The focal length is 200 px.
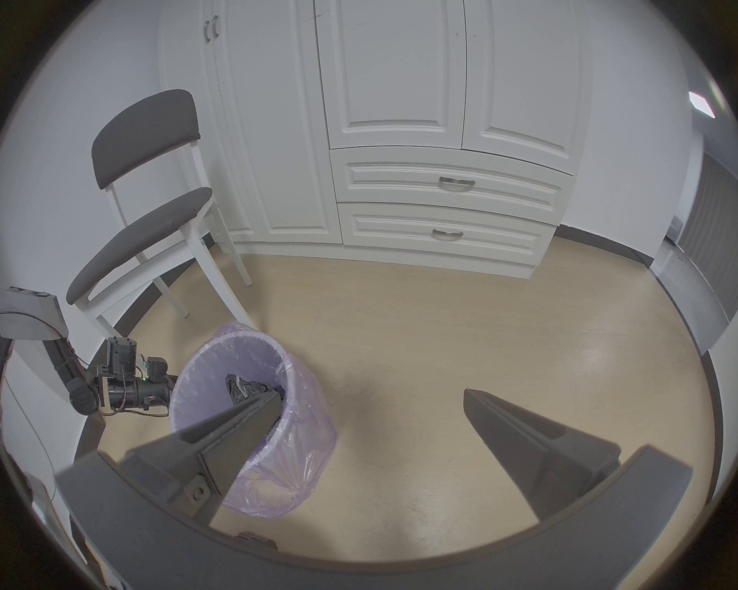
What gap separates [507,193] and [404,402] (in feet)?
2.184

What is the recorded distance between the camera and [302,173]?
60.9 cm

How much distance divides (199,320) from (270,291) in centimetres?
32.1

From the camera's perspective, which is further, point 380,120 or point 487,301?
point 487,301

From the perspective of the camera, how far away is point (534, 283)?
0.680 meters

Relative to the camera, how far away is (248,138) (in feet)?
1.739

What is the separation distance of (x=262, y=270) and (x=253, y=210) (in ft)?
0.898

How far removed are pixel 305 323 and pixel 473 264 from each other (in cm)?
65.8

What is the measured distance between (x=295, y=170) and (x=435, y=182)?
47.5 cm

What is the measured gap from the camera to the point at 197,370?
0.270 metres

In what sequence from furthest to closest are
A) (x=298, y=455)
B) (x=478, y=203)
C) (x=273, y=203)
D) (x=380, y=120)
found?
(x=273, y=203)
(x=478, y=203)
(x=380, y=120)
(x=298, y=455)

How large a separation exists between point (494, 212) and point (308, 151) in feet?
2.084

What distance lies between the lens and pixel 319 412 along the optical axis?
24.9cm

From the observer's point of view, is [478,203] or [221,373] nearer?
[221,373]

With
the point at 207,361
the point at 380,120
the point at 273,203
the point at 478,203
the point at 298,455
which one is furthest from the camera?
the point at 273,203

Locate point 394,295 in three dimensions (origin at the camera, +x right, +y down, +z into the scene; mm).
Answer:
(93, 2, 686)

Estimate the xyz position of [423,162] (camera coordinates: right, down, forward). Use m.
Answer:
(0.163, -0.388, 0.506)

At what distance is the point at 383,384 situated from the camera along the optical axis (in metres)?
0.467

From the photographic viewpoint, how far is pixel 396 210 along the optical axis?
64.2cm

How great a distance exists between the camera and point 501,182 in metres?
0.479

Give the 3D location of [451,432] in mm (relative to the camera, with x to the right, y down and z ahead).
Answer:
(184, 302, 367)

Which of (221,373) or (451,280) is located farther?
(451,280)

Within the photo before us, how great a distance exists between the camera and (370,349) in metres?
0.542
